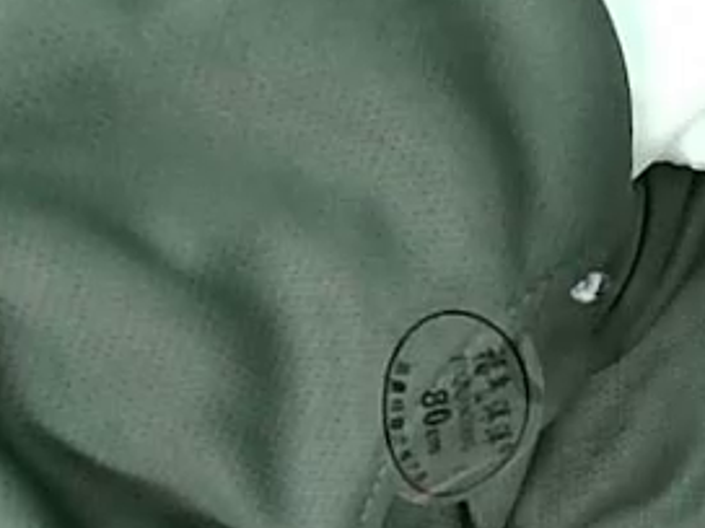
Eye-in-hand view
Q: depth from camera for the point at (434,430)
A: Looks like 16.3 cm.
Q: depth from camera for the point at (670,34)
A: Looks like 16.7 cm.
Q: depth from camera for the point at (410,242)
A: Looks like 15.5 cm.
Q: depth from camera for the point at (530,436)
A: Looks like 16.9 cm.
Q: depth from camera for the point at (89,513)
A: Looks like 16.1 cm.
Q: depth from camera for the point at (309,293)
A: Looks like 15.7 cm.
